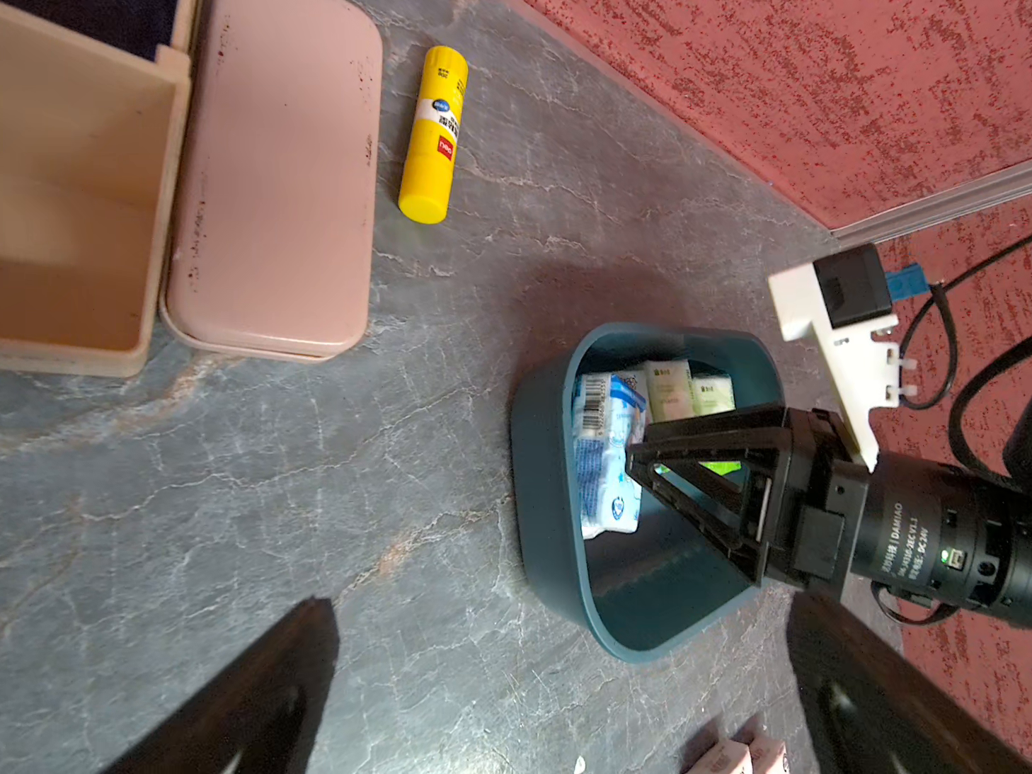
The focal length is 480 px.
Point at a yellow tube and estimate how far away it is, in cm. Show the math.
Position in the image: (430, 166)
Edge pixels: (419, 221), (450, 48)
Apparent span = √((450 − 419)² + (221 − 48)²) = 176 px
Physical span ≈ 10.0 cm
Depth = focal length × physical span ÷ apparent span = 480 × 10.0 ÷ 176 = 27.3 cm
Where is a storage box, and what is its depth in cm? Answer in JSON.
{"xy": [38, 122], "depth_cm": 13.2}
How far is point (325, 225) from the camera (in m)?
0.21
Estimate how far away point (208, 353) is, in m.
0.20
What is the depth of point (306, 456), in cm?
21.3
